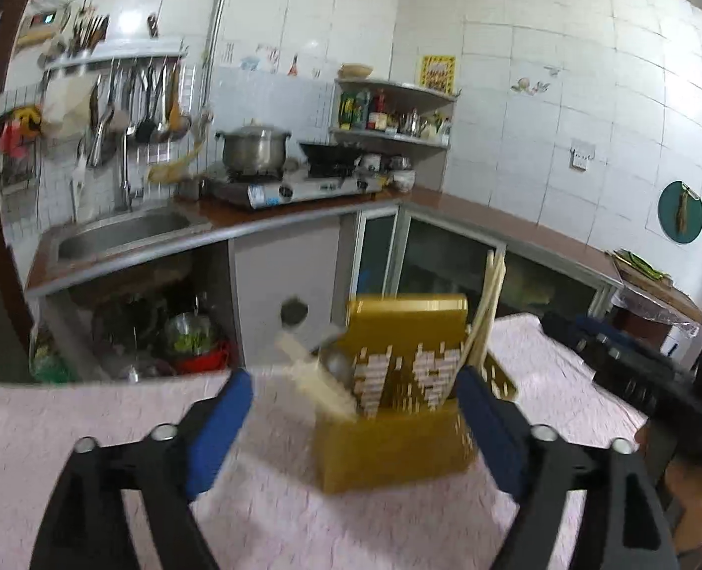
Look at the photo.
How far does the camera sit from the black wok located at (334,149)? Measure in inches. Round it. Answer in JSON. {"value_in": 50}
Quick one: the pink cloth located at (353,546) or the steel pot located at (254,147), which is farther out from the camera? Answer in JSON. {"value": "steel pot"}
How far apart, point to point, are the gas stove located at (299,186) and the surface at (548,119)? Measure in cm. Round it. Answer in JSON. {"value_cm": 147}
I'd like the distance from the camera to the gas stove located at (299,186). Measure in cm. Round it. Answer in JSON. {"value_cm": 105}
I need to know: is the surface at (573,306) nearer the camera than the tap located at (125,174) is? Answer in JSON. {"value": false}
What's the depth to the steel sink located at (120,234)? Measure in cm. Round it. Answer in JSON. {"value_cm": 75}
